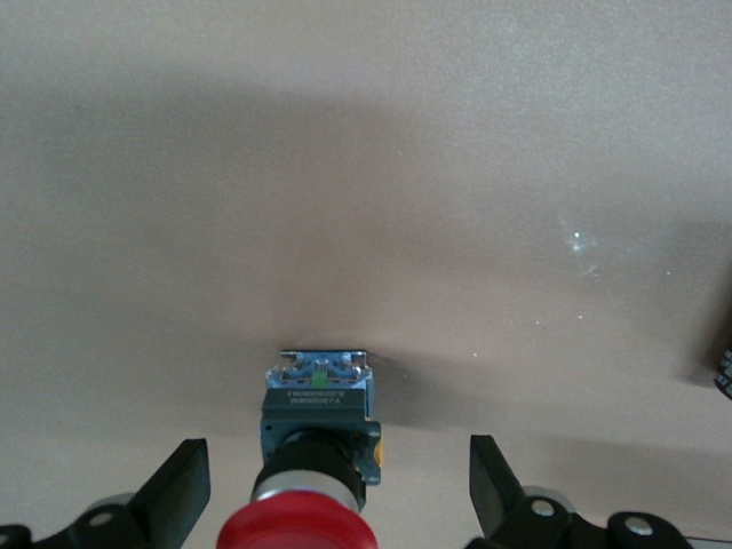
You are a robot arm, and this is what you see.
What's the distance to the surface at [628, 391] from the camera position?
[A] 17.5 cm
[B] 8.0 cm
[A]
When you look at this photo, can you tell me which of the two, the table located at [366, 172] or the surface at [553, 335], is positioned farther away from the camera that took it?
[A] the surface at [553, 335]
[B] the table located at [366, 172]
[A]
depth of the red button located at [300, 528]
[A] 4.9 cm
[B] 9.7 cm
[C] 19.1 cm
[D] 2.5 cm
[B]
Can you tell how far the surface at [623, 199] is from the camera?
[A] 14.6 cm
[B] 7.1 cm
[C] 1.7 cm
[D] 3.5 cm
[A]
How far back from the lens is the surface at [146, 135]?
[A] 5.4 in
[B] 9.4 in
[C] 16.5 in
[A]
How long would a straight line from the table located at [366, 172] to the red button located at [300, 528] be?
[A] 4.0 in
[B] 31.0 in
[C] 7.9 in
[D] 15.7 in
[A]
